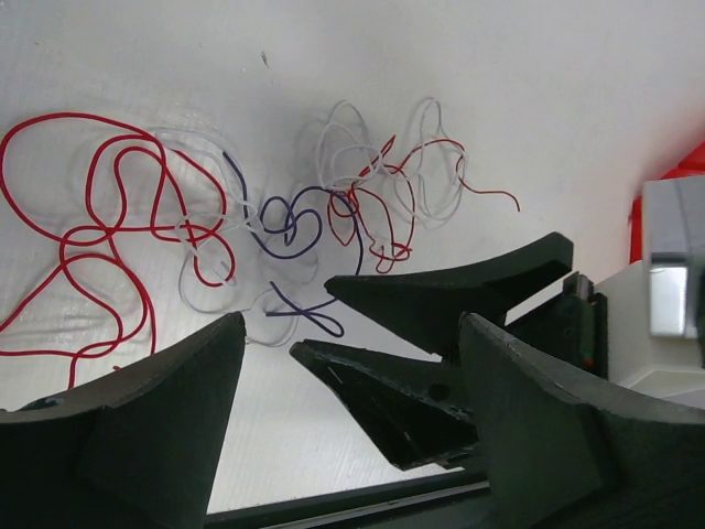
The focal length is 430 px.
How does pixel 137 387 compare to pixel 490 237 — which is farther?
pixel 490 237

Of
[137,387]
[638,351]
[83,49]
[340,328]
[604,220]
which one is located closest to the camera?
[137,387]

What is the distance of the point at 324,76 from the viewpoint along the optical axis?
0.777 feet

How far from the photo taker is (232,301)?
24.3cm

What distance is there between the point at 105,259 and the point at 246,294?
7.4 centimetres

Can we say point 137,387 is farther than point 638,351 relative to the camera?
No

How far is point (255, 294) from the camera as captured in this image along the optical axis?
0.819ft

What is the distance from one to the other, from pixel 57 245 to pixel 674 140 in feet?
2.134

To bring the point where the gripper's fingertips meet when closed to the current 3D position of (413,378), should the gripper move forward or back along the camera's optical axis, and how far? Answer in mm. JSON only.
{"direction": "forward", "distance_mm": 27}

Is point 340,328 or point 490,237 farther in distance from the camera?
point 490,237

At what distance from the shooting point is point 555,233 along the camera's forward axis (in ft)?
0.622

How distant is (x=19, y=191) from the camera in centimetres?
17.3

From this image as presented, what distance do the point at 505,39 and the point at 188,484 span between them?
1.105ft

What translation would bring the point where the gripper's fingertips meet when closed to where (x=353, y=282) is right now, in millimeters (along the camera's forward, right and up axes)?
(80, 0, 11)

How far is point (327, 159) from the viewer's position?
253mm

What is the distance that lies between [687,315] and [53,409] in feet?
0.516

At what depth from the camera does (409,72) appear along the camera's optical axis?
27.0cm

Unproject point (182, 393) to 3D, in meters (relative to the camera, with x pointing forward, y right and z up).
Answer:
(0.097, -0.039, -0.028)

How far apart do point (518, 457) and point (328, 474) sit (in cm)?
26.7

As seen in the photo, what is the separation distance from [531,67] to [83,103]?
1.020 ft

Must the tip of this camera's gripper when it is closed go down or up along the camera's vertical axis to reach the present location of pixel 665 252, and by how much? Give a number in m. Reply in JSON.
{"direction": "up", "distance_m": 0.022}

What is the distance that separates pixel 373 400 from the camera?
0.658 feet

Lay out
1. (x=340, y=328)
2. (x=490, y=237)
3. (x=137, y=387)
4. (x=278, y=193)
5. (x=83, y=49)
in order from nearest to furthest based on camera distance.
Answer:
(x=137, y=387), (x=83, y=49), (x=278, y=193), (x=340, y=328), (x=490, y=237)

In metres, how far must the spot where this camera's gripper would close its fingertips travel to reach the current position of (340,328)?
0.145

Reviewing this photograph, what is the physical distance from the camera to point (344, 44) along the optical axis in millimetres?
239

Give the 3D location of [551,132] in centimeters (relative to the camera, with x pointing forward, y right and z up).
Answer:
(37.6, 17.2, 12.1)

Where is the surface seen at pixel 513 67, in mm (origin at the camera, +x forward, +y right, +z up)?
(325, 120, 154)
